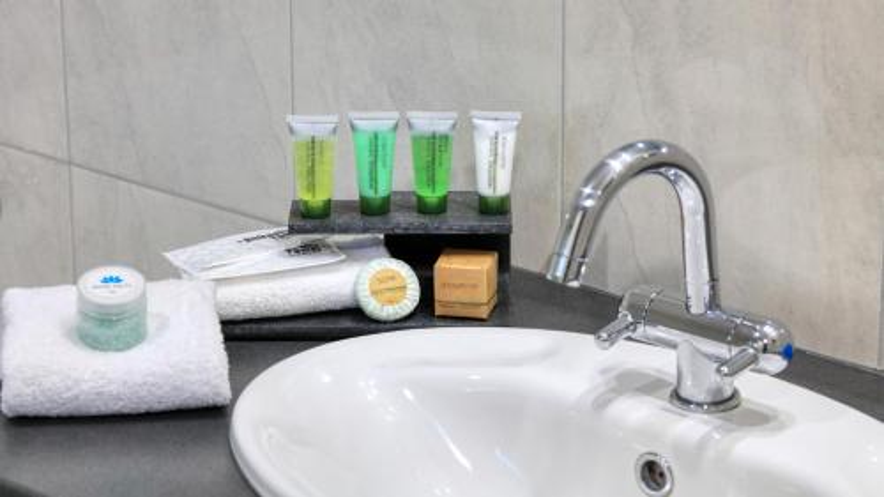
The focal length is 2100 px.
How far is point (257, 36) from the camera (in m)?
2.10
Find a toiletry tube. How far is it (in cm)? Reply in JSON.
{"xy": [494, 158], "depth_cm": 175.5}
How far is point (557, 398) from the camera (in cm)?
158.3
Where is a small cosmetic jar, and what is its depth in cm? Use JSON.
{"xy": [112, 308], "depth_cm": 156.0}
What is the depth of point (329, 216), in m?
1.77
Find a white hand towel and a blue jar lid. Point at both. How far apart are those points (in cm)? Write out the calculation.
White hand towel: pixel (299, 285), depth ≈ 172.4 cm
Blue jar lid: pixel (112, 290), depth ≈ 157.7 cm
Offset in the image plane ≈ 13.1 cm
Depth offset = 172.4 - 157.7 = 14.7 cm
Distance = √(offset in the image plane² + depth offset²) = √(13.1² + 14.7²) = 19.7 cm
